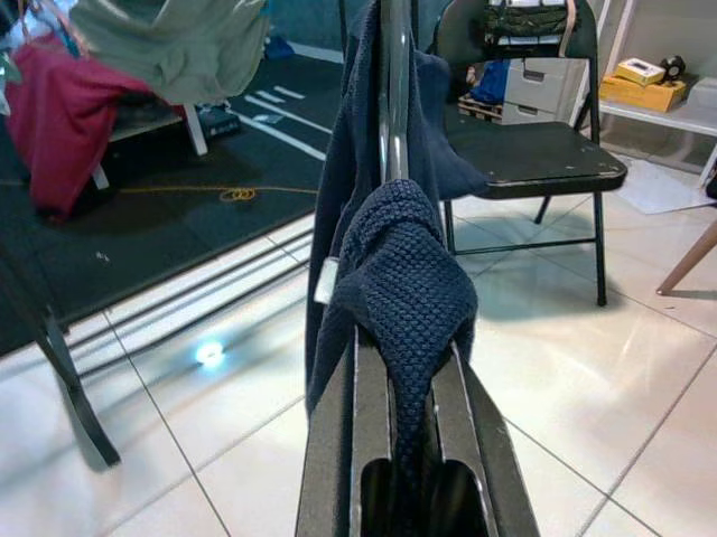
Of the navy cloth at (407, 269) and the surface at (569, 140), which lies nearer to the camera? the navy cloth at (407, 269)
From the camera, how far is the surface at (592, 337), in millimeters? ~1084 millimeters
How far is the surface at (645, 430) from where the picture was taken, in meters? ~0.89 meters
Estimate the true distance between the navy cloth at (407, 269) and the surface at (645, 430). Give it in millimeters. ~1028 millimeters
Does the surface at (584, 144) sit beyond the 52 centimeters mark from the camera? yep
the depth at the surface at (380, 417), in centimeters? ~7 centimeters
